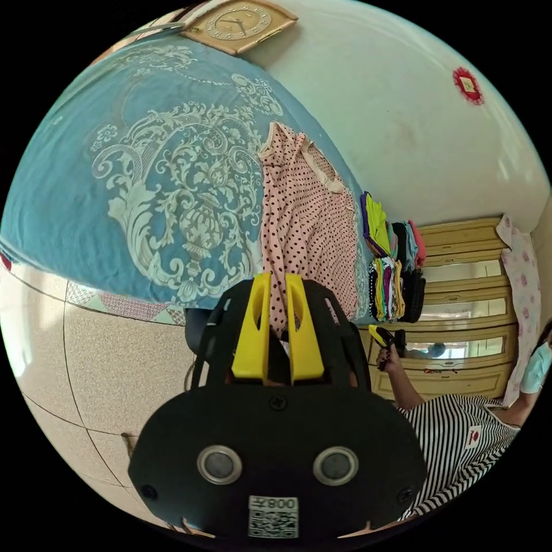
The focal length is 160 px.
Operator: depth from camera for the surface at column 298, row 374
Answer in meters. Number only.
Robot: 0.062
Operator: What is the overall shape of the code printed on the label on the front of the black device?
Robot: Square
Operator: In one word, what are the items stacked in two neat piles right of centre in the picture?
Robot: Clothes
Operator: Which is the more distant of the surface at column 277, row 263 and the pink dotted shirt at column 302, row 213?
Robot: pink dotted shirt at column 302, row 213
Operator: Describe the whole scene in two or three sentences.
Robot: A black gripper with yellow jaws reaches toward a pink dotted garment spread out on a bed with a blue, white-patterned cover. Folded clothes are stacked nearby, with wooden furniture behind them. A person in a black-and-white striped top stands at the lower right, holding another yellow-and-black device.
